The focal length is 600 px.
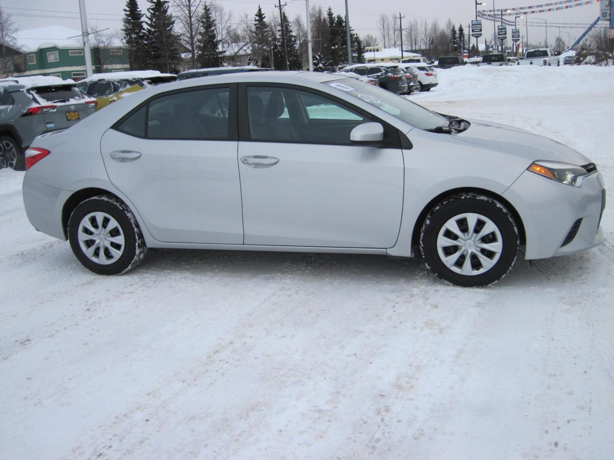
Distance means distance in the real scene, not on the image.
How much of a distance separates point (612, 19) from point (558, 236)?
64051 millimetres

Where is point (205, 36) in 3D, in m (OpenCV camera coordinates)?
(-10.66, -20.39, 63.76)

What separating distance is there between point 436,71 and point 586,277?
34697 mm

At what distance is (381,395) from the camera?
306cm

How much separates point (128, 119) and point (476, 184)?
9.32 ft

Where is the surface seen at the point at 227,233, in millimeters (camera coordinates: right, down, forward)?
(-623, 25, 4764)

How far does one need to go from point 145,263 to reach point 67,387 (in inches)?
88.0

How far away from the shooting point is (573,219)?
4.16 meters

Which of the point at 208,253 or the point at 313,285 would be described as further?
the point at 208,253

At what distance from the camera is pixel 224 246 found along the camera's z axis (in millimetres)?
4842

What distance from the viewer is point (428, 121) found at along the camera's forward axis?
16.1 ft

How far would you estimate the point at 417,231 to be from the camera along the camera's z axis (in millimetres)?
4451

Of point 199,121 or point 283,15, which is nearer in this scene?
point 199,121

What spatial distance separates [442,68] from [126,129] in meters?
51.2

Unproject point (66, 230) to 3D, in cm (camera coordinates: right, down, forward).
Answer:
(-208, 0, 522)

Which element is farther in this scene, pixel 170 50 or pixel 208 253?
pixel 170 50

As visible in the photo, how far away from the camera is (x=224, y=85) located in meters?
4.81

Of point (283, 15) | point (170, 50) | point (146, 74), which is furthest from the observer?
point (283, 15)

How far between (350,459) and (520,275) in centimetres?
259

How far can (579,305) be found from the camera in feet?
13.2

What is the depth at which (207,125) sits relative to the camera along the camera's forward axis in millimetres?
4801

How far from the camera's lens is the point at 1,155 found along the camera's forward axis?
1176cm

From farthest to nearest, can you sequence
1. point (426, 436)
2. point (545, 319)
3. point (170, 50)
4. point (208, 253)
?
point (170, 50)
point (208, 253)
point (545, 319)
point (426, 436)
